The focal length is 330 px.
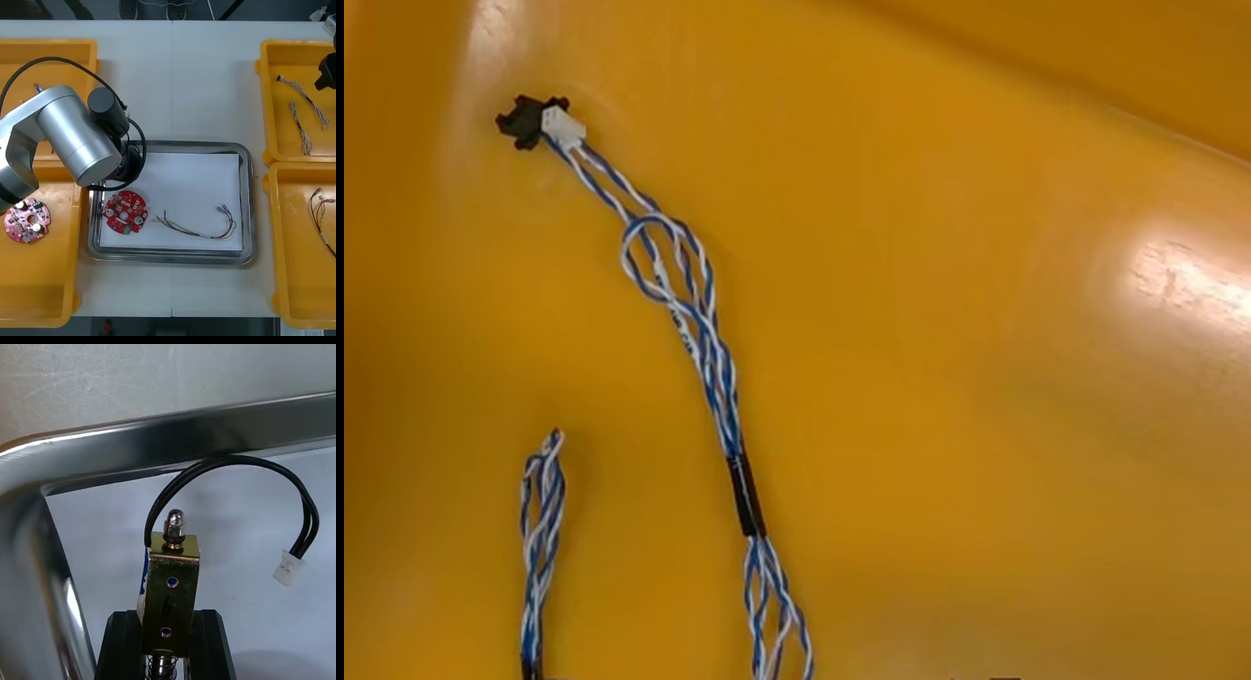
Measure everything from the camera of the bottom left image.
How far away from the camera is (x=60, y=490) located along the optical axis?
0.343ft

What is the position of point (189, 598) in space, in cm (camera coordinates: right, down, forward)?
(0.6, 2.3, 9.1)

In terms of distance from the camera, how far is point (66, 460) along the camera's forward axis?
0.259 ft

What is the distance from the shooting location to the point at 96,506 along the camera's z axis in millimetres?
113

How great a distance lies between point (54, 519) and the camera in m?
0.113

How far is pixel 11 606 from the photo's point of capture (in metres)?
0.106

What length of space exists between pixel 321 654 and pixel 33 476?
13.3 cm

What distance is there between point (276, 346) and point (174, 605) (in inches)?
3.32

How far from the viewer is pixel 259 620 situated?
13.4 centimetres

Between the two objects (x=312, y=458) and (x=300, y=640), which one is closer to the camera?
(x=312, y=458)

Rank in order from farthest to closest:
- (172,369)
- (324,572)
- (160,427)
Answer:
(324,572) → (172,369) → (160,427)

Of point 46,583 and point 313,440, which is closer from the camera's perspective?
point 313,440

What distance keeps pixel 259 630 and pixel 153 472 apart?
0.255 ft

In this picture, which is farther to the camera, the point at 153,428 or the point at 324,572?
the point at 324,572

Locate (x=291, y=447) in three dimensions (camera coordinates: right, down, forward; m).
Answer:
(0.031, -0.016, 0.081)

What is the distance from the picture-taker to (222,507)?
11.5cm

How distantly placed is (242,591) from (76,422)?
8.6 cm

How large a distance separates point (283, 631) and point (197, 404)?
0.314ft

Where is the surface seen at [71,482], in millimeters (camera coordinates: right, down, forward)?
(-25, -8, 84)

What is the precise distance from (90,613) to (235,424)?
9.1cm

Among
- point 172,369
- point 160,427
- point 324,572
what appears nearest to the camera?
point 160,427

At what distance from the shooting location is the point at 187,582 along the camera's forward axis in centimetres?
8.9

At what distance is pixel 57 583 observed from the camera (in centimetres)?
12.1
